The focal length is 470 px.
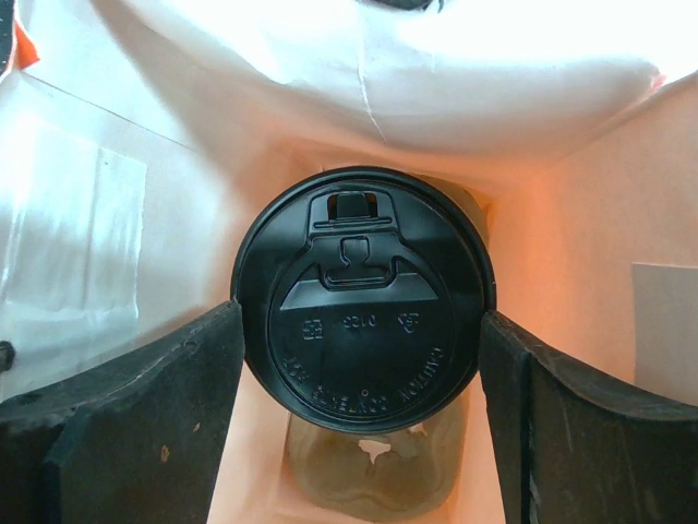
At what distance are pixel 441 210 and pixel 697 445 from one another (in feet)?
0.338

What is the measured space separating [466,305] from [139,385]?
0.092 metres

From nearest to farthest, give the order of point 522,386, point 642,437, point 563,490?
point 642,437, point 563,490, point 522,386

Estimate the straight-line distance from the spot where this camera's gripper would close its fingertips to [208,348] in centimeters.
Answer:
4.9

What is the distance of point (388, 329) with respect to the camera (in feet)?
0.471

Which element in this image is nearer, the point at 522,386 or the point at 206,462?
the point at 522,386

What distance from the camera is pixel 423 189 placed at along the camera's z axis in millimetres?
139

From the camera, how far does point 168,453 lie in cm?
9.8

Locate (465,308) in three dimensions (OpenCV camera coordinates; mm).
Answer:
(36, 14, 141)

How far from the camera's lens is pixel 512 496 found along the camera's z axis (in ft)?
0.348

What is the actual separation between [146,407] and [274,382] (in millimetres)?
61

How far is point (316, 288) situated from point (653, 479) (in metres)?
0.104

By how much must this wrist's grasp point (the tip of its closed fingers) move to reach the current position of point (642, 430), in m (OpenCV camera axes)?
(0.030, 0.003, -0.097)

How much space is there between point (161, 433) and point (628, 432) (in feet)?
0.272

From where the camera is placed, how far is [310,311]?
0.476ft

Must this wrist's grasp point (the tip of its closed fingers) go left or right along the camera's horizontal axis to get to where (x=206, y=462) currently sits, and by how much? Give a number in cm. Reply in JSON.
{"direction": "left", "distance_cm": 3.9}

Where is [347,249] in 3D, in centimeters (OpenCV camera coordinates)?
(0.0, -0.4, 14.3)

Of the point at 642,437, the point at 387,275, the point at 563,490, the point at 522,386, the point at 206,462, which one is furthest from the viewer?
the point at 387,275

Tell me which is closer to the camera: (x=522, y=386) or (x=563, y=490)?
(x=563, y=490)

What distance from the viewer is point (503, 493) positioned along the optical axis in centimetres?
11.4

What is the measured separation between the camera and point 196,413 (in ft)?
0.370

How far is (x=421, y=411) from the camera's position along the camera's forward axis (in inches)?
5.66

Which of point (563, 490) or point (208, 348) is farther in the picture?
point (208, 348)

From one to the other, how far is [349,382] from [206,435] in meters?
0.045

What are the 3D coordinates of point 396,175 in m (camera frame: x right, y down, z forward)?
(0.015, -0.026, 0.140)

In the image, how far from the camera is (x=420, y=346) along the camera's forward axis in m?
0.143
